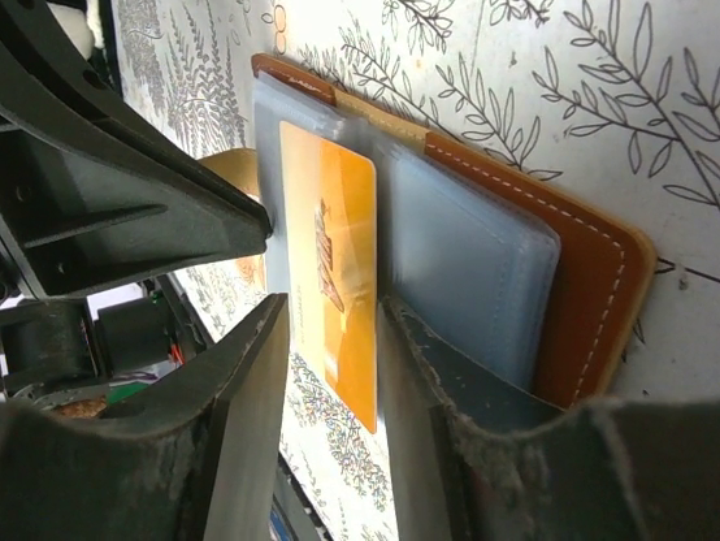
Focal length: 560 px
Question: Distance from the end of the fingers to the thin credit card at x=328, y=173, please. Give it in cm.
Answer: 3.5 centimeters

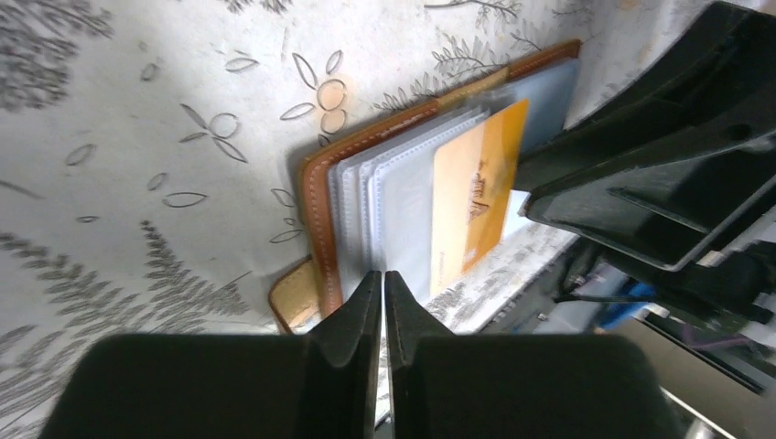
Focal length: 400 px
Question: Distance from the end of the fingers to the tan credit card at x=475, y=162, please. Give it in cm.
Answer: 5.7 centimeters

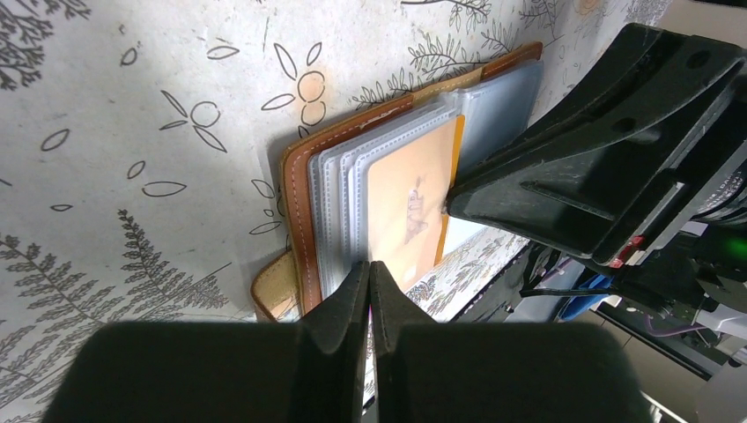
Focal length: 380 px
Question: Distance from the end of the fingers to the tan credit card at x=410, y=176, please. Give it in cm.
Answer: 3.7 centimeters

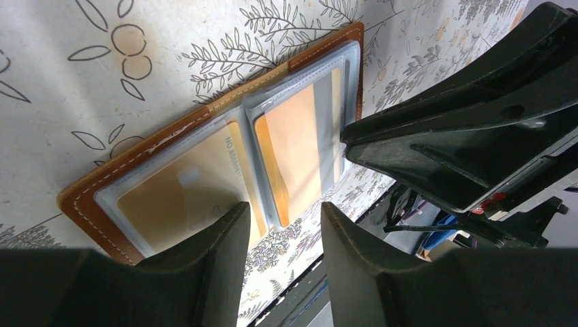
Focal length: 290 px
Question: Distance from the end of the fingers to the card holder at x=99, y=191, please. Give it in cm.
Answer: 8.2 centimeters

